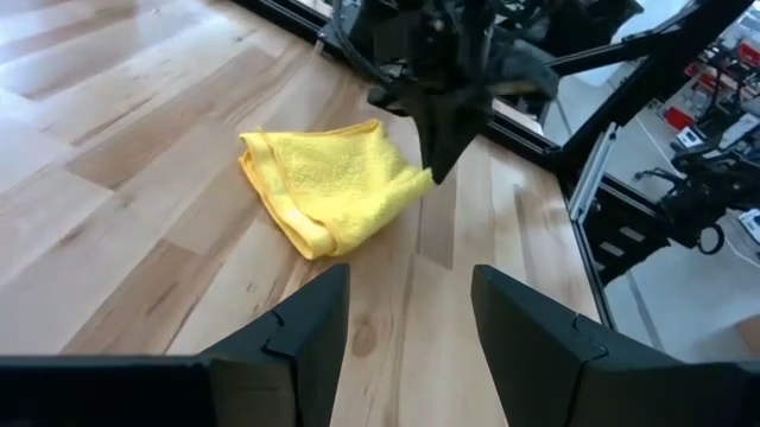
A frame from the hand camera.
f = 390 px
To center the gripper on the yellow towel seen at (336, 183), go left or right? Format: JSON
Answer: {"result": "left"}
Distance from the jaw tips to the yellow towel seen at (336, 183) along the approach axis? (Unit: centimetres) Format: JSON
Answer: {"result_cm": 24.3}
